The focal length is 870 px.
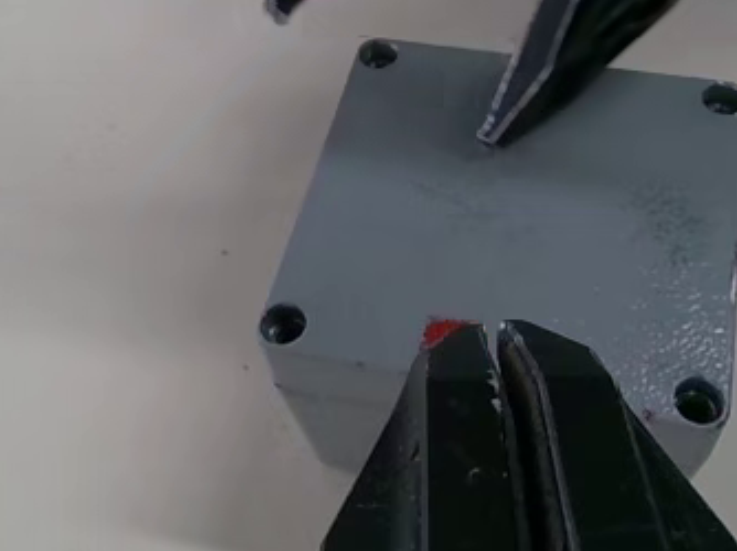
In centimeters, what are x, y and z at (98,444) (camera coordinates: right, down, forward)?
(-6.2, 3.9, 20.3)

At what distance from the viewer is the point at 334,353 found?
0.135m

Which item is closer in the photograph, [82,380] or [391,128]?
[391,128]

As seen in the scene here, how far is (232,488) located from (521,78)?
4.23 inches

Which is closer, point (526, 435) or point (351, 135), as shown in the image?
point (526, 435)

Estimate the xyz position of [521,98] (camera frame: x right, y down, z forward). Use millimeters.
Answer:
(26, -31, 149)

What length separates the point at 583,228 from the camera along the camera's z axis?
141 millimetres

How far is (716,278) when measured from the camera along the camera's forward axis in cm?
13.4

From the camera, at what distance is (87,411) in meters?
0.208

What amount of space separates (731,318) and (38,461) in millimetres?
154

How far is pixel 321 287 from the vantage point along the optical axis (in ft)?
0.462

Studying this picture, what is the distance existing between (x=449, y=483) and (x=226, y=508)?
0.135 m

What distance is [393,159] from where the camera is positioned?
0.498 ft

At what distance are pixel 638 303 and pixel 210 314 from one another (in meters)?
0.116

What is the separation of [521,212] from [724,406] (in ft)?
0.145

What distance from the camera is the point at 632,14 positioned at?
0.152 m

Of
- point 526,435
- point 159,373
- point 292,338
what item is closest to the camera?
point 526,435

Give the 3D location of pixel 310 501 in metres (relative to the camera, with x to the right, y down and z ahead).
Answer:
(-0.013, 0.049, 0.189)

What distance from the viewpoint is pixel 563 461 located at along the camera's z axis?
0.067 meters

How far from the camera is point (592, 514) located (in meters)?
0.063

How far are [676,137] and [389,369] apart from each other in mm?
64

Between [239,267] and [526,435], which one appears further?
[239,267]

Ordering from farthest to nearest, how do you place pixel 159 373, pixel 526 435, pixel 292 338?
pixel 159 373 > pixel 292 338 > pixel 526 435
